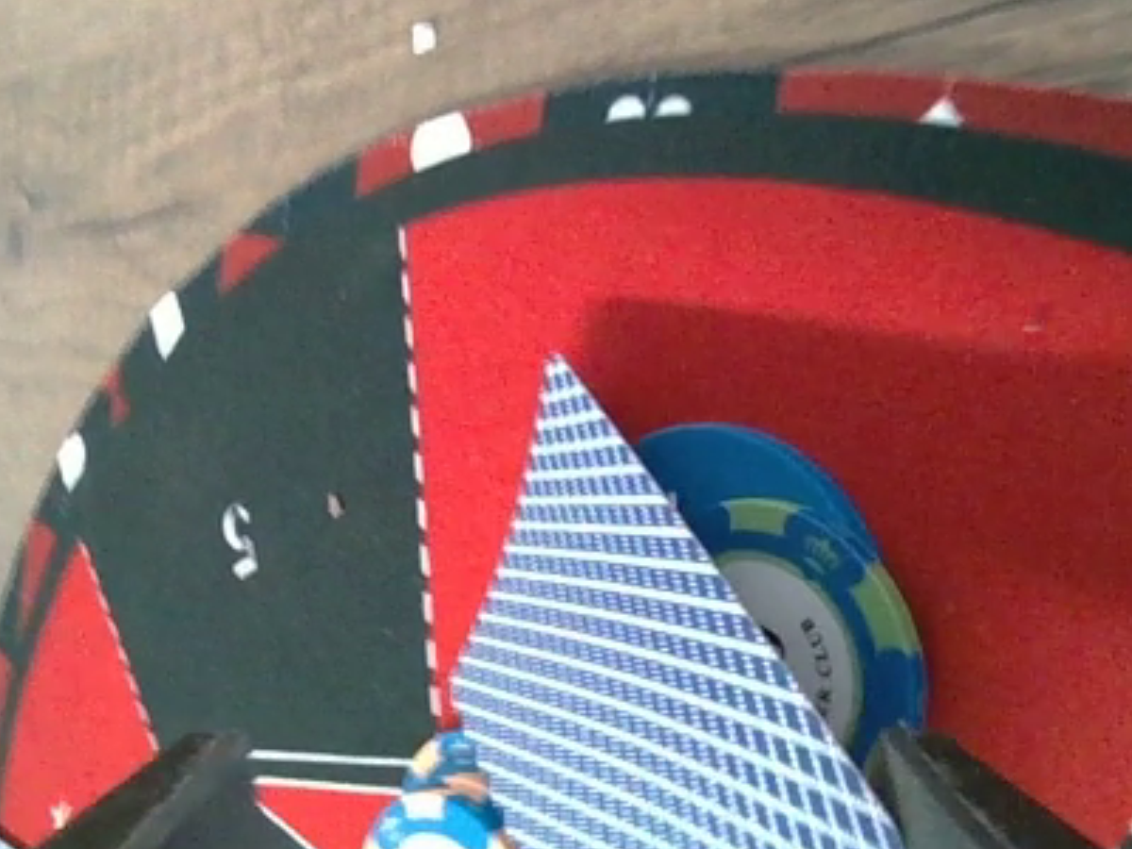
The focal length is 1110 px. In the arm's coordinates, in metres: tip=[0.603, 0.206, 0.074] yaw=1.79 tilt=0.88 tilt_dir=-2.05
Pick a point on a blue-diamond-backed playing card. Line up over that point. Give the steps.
Blue-diamond-backed playing card: at (708, 844)
Where the gripper would land: (781, 732)
Gap right in the image ≈ -0.010 m
Gap up in the image ≈ -0.014 m
Image right, in the arm's axes = (cos(yaw), sin(yaw)) = (cos(1.79), sin(1.79)) = (-0.217, 0.976)
Image up, in the arm's axes = (-sin(yaw), cos(yaw)) = (-0.976, -0.217)
Move = gap right × image right + gap up × image up = -0.010 × (-0.217, 0.976) + (-0.014) × (-0.976, -0.217) = (0.016, -0.007) m
New position = tip + move = (0.603, 0.206) + (0.016, -0.007) = (0.619, 0.199) m
Distance to move = √(0.016² + (-0.007)²) = 0.017 m
Already lined up (within 0.02 m)? 0.017 < 0.02, so yes
